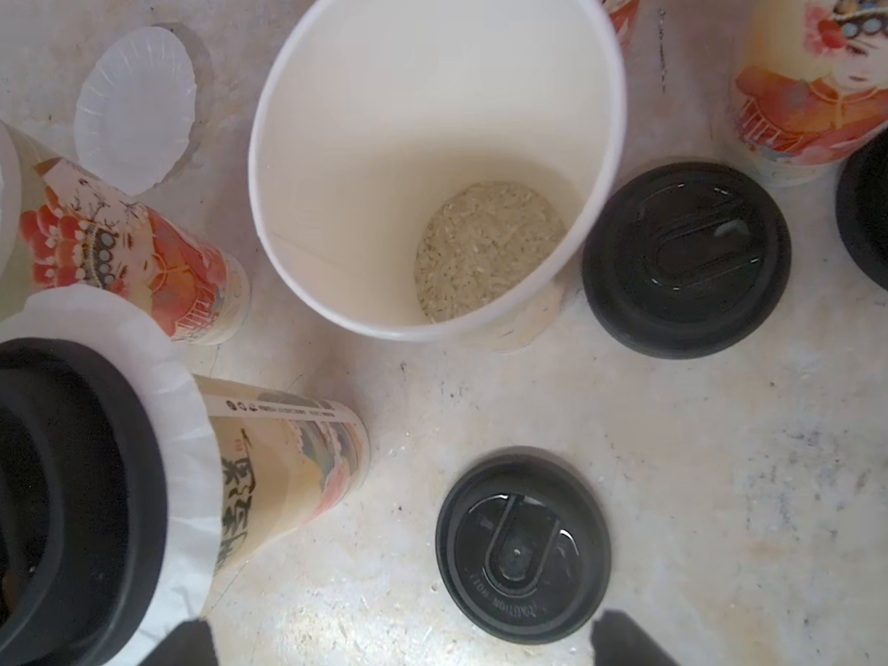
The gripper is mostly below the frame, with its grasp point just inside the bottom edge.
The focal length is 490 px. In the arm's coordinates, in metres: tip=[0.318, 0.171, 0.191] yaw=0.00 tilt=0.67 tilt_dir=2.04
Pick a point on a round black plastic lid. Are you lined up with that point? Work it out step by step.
Round black plastic lid: at (520, 526)
Going straight down, the gripper lands at: (506, 531)
Error right in the image ≈ 0.006 m
Error up in the image ≈ 0.003 m
Image right, in the arm's axes = (cos(yaw), sin(yaw)) = (cos(0.00), sin(0.00)) = (1.000, 0.000)
Image up, in the arm's axes = (-sin(yaw), cos(yaw)) = (0.000, 1.000)
Move = error right × image right + error up × image up = 0.006 × (1.000, 0.000) + 0.003 × (0.000, 1.000) = (0.006, 0.003) m
New position = tip + move = (0.318, 0.171) + (0.006, 0.003) = (0.324, 0.174) m
Length of the move = √(0.006² + 0.003²) = 0.007 m
Lined up (within 0.02 m)? 0.007 < 0.02, so yes
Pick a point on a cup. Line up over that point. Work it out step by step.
Cup: at (447, 73)
Going straight down, the gripper lands at: (506, 531)
Error right in the image ≈ 0.000 m
Error up in the image ≈ 0.143 m
Image right, in the arm's axes = (cos(yaw), sin(yaw)) = (cos(0.00), sin(0.00)) = (1.000, 0.000)
Image up, in the arm's axes = (-sin(yaw), cos(yaw)) = (0.000, 1.000)
Move = error right × image right + error up × image up = 0.000 × (1.000, 0.000) + 0.143 × (0.000, 1.000) = (0.000, 0.143) m
New position = tip + move = (0.318, 0.171) + (0.000, 0.143) = (0.318, 0.314) m
Length of the move = √(0.000² + 0.143²) = 0.143 m
Already lined up (within 0.02 m)? 0.143 ≥ 0.02, so no
